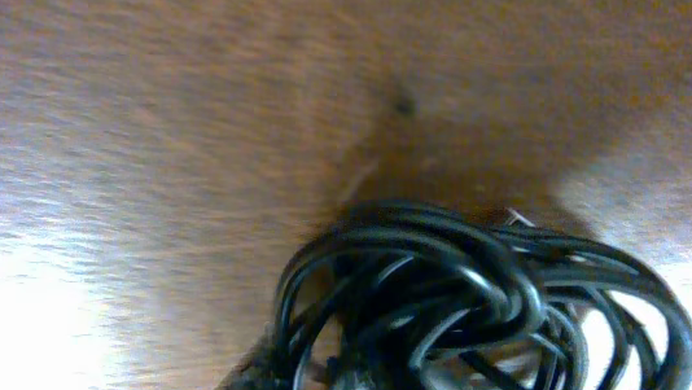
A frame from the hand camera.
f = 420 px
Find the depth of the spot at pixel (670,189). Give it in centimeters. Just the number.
10
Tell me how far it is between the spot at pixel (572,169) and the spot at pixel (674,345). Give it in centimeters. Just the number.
5
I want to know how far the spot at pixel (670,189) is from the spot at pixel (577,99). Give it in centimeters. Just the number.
4
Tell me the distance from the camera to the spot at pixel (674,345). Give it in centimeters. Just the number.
10
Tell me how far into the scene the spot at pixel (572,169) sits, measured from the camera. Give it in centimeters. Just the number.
9
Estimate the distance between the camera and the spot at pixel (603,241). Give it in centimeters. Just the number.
11
